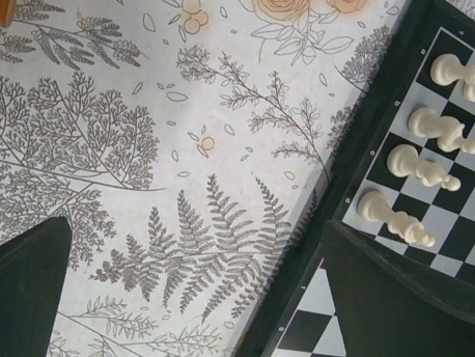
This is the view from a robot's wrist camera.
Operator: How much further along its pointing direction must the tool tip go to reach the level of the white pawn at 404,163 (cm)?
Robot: That'd be 9.3 centimetres.
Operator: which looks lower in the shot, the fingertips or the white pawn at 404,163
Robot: In the shot, the fingertips appear lower than the white pawn at 404,163.
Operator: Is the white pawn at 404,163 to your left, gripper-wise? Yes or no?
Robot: no
